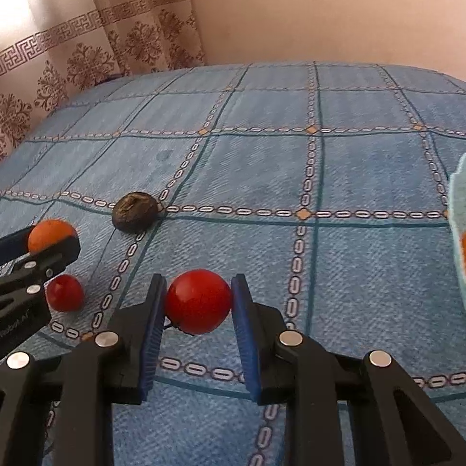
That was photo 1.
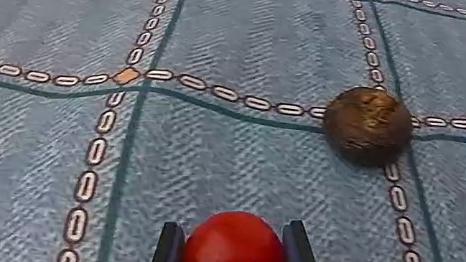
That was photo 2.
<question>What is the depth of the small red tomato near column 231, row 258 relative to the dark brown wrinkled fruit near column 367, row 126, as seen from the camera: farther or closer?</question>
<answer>closer</answer>
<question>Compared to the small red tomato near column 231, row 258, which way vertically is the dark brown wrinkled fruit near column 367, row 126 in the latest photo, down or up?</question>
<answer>up</answer>
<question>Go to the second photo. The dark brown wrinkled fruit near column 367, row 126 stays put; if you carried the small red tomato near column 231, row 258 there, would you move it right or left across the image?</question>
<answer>right</answer>
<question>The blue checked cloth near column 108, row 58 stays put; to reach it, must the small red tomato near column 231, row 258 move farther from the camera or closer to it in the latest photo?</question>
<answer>farther</answer>
